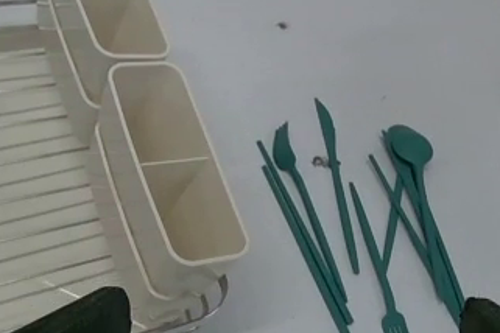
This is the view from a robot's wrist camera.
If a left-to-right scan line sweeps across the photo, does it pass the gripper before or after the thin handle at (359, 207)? before
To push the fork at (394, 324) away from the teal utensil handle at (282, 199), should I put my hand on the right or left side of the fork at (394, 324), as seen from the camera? left
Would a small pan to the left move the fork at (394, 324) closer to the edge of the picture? yes
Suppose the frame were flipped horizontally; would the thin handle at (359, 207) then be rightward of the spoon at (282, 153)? no
